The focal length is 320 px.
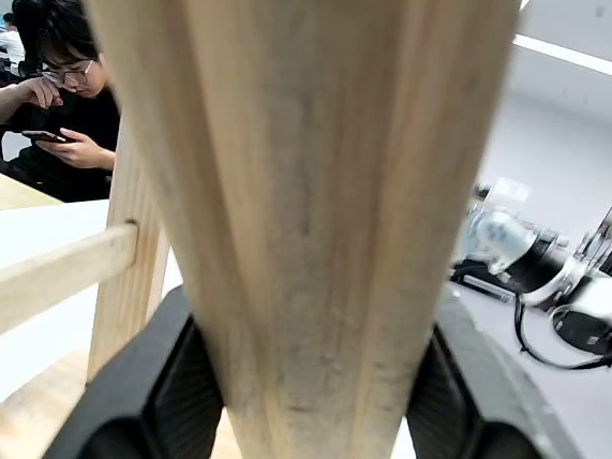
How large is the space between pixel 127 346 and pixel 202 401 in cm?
1.9

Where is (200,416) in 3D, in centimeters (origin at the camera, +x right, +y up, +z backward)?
(-2.2, -3.9, -6.6)

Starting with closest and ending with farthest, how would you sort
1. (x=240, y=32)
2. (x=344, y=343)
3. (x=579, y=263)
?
(x=240, y=32) → (x=344, y=343) → (x=579, y=263)

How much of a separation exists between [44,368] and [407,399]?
31.0 cm

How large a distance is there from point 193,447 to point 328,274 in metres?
0.05

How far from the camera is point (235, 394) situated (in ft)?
0.23

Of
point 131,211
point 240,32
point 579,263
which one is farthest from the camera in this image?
point 579,263

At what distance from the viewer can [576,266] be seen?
0.32 meters

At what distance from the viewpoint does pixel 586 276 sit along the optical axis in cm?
32.3

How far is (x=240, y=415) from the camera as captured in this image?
7.4 cm

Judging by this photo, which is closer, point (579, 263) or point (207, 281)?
point (207, 281)

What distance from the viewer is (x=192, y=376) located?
0.205 feet

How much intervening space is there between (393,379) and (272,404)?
0.03 metres

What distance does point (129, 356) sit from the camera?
0.194 feet

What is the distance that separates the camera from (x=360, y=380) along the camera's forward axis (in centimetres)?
6.5

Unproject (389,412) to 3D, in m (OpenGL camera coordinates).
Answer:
(0.018, -0.039, -0.068)

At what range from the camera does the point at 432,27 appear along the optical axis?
0.04 m

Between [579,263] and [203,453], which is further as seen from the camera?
[579,263]

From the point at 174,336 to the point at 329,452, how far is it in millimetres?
47

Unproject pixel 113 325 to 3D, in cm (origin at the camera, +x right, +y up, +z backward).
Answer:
(-12.2, -6.1, -20.2)

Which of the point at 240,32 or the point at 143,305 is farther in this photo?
the point at 143,305

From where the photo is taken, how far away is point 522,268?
31.8 cm
